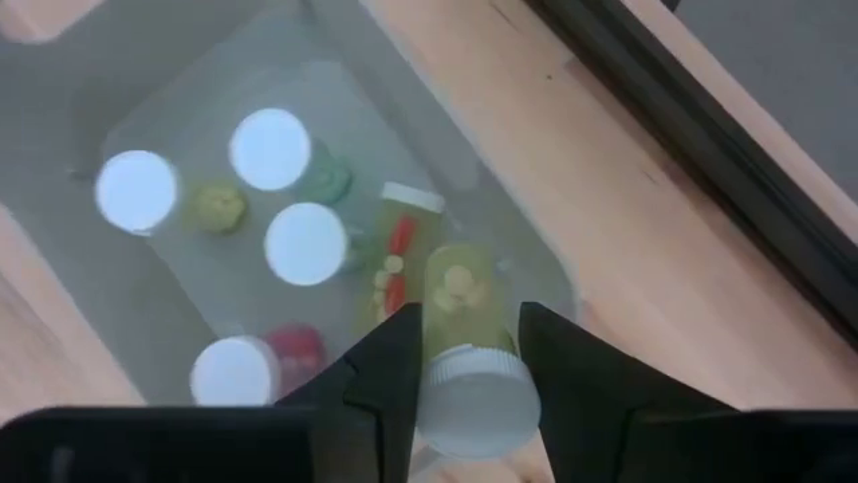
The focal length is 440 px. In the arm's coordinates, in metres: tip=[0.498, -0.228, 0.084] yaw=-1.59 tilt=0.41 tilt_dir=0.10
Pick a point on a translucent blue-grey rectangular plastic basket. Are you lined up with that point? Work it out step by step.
Translucent blue-grey rectangular plastic basket: at (121, 109)
Where the gripper would land: (471, 317)
Error right in the image: about -0.159 m
Error up in the image: about 0.084 m
Image right, in the arm's axes = (cos(yaw), sin(yaw)) = (cos(-1.59), sin(-1.59)) = (-0.019, -1.000)
Image up, in the arm's axes = (-sin(yaw), cos(yaw)) = (1.000, -0.019)
Move = error right * image right + error up * image up = -0.159 * (-0.019, -1.000) + 0.084 * (1.000, -0.019) = (0.087, 0.157) m
Goal = tip + move = (0.498, -0.228) + (0.087, 0.157) = (0.585, -0.071) m
Length of the move = sqrt(0.087^2 + 0.157^2) = 0.179 m
Lined up (within 0.02 m)? 0.179 >= 0.02, so no
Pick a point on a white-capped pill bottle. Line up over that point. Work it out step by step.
White-capped pill bottle: at (472, 369)
Where the gripper would land: (471, 317)
Error right in the image: about -0.001 m
Error up in the image: about -0.006 m
Image right, in the arm's axes = (cos(yaw), sin(yaw)) = (cos(-1.59), sin(-1.59)) = (-0.019, -1.000)
Image up, in the arm's axes = (-sin(yaw), cos(yaw)) = (1.000, -0.019)
Move = error right * image right + error up * image up = -0.001 * (-0.019, -1.000) + (-0.006) * (1.000, -0.019) = (-0.006, 0.001) m
Goal = tip + move = (0.498, -0.228) + (-0.006, 0.001) = (0.492, -0.227) m
Length of the move = sqrt((-0.006)^2 + 0.001^2) = 0.006 m
Already lined up (within 0.02 m)? 0.006 < 0.02, so yes
